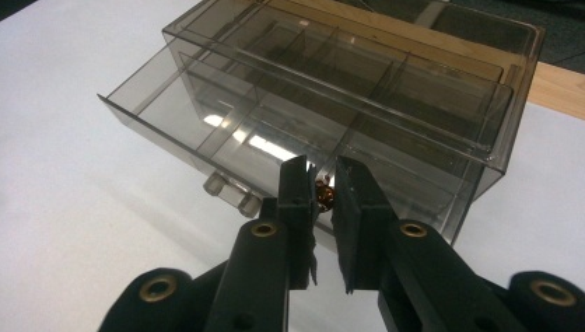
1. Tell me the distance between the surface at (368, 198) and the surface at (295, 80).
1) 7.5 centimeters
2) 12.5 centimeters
2) 12.5 centimeters
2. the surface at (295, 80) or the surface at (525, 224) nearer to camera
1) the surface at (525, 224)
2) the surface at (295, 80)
2) the surface at (295, 80)
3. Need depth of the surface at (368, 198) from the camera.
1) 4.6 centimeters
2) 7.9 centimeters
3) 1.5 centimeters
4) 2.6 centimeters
2) 7.9 centimeters
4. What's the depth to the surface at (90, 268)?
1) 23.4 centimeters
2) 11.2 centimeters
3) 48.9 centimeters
1) 23.4 centimeters
